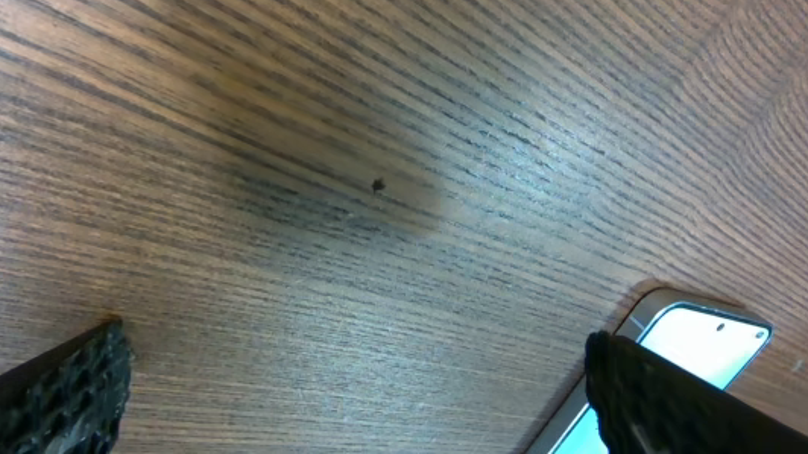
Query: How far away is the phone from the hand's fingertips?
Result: 0.13 m
